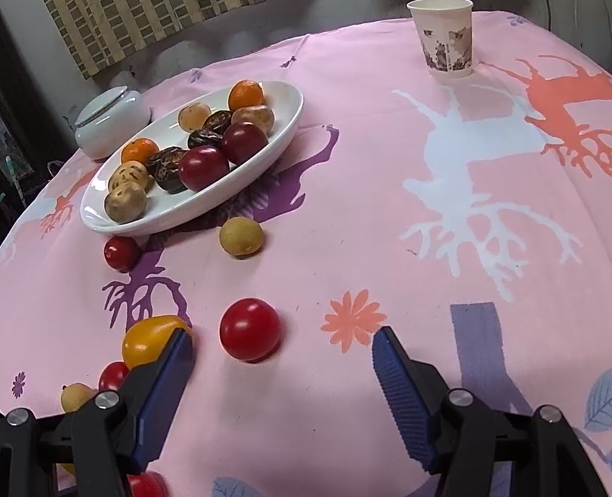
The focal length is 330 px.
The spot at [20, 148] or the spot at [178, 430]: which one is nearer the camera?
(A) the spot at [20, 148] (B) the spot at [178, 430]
B
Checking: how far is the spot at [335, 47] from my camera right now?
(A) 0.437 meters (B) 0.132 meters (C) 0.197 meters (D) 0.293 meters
A
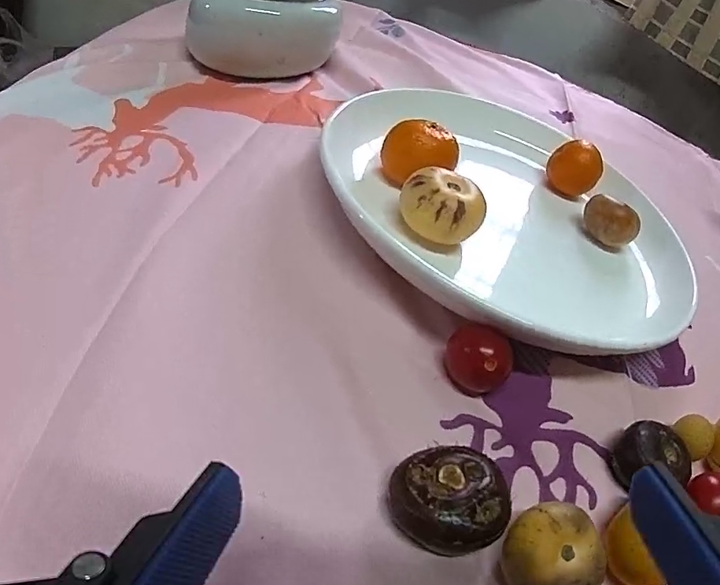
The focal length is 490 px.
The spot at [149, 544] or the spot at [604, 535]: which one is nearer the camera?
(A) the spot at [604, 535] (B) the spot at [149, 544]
B
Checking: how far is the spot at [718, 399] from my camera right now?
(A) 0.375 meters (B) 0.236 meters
B
